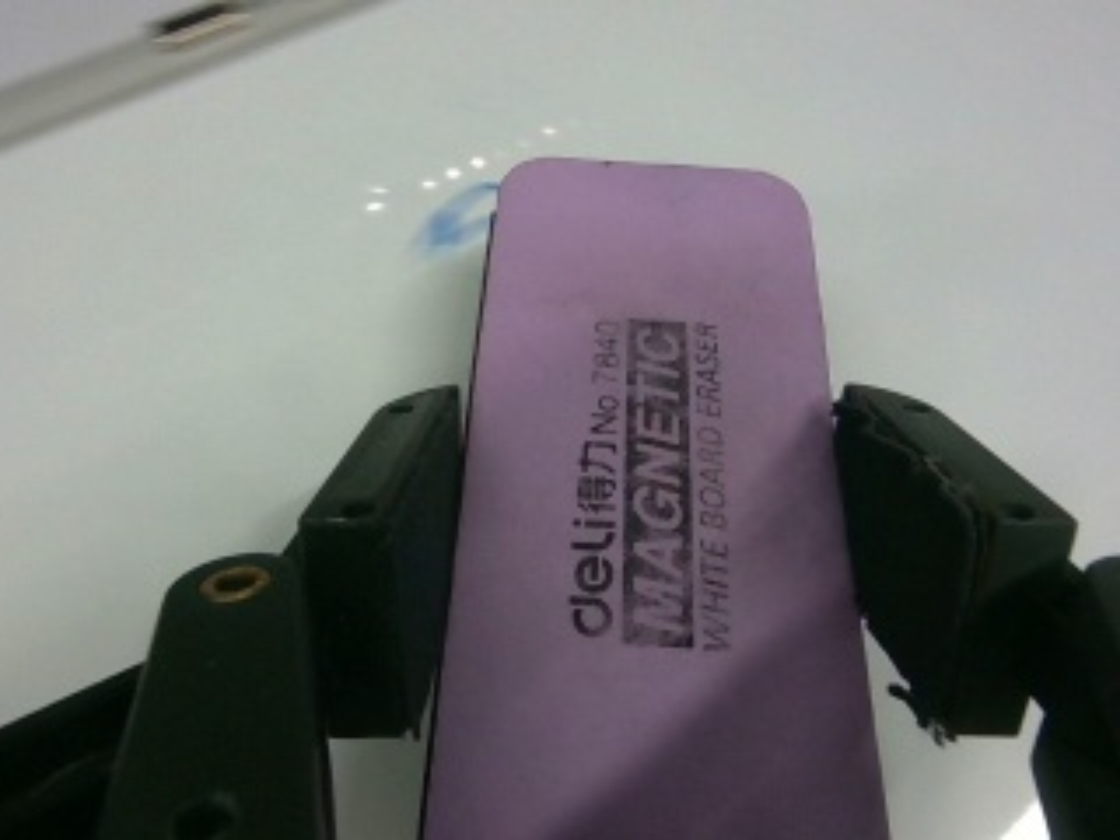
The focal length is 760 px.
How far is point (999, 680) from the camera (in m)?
0.07
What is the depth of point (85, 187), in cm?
15.0
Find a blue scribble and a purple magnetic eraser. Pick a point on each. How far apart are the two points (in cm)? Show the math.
Blue scribble: pixel (456, 225), depth: about 15.1 cm
Purple magnetic eraser: pixel (656, 705), depth: about 7.5 cm
Offset across the image: about 7.4 cm
Depth offset = 15.1 - 7.5 = 7.6 cm
Straight-line distance = sqrt(offset across the image^2 + depth offset^2) = sqrt(7.4^2 + 7.6^2) = 10.6 cm
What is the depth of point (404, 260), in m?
0.15
